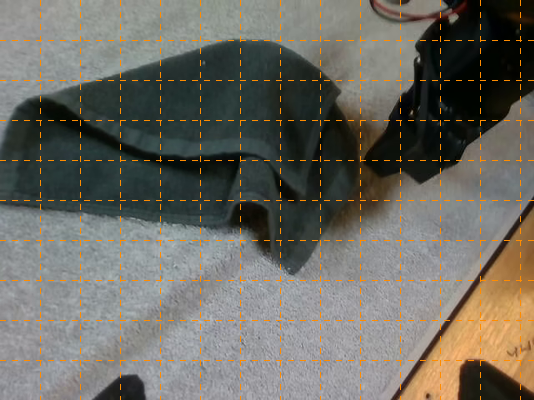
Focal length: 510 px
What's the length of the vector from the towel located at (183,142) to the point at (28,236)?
roughly 115 millimetres
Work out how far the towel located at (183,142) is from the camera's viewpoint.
358 millimetres from the camera.
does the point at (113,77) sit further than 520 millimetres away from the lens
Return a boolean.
False
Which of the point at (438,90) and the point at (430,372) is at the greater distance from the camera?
The point at (430,372) is further away.
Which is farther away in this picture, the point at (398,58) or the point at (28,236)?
It would be the point at (398,58).
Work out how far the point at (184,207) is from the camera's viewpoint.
Somewhere near 343 millimetres.
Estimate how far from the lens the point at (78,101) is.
Looks like 347 millimetres.
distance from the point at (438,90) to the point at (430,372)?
They're about 189 millimetres apart.
